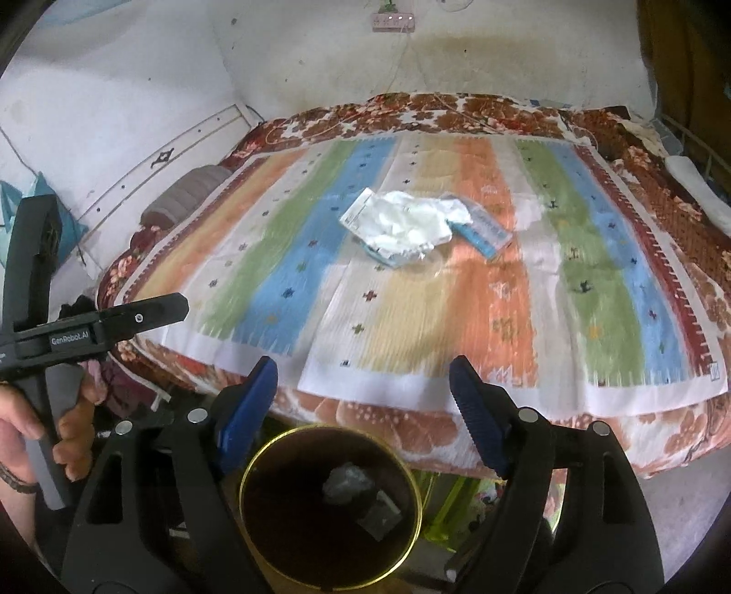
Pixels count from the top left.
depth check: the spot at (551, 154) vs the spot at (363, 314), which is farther the spot at (551, 154)
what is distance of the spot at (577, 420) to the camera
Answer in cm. roughly 22.1 cm
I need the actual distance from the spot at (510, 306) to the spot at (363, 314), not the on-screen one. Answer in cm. roughly 20.4 cm
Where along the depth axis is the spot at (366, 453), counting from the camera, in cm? roughly 38.5 cm
